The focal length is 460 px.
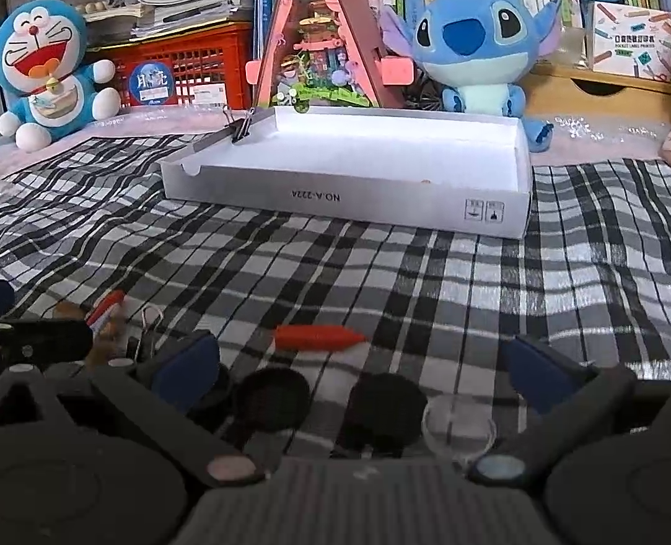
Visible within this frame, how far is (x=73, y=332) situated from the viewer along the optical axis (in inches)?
6.81

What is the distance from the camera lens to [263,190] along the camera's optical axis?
341mm

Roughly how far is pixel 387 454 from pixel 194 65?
2.152ft

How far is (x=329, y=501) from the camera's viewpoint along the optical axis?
53 millimetres

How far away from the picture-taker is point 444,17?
0.426 m

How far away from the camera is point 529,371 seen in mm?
108

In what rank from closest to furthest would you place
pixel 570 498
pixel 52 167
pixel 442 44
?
pixel 570 498 < pixel 442 44 < pixel 52 167

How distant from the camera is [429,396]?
0.194 m

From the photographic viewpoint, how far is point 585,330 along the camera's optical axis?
0.672 feet

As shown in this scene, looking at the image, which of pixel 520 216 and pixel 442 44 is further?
pixel 442 44

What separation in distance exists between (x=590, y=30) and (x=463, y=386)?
0.531 metres

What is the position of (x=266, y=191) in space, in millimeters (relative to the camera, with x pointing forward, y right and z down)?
(341, -52, -60)

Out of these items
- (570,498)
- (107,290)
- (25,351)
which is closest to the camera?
(570,498)

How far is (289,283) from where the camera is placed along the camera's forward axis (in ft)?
0.876

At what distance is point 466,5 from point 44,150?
621mm

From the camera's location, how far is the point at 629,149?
1.457 ft

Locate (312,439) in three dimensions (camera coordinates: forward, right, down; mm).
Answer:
(176, -10, 67)

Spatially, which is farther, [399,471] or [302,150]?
[302,150]

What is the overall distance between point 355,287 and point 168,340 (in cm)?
10.7

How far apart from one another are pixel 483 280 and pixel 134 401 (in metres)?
0.222

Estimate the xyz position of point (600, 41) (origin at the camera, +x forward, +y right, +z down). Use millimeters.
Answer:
(462, 335, -287)

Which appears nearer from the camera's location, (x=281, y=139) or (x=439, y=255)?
(x=439, y=255)

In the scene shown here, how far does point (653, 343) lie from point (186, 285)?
10.34 inches
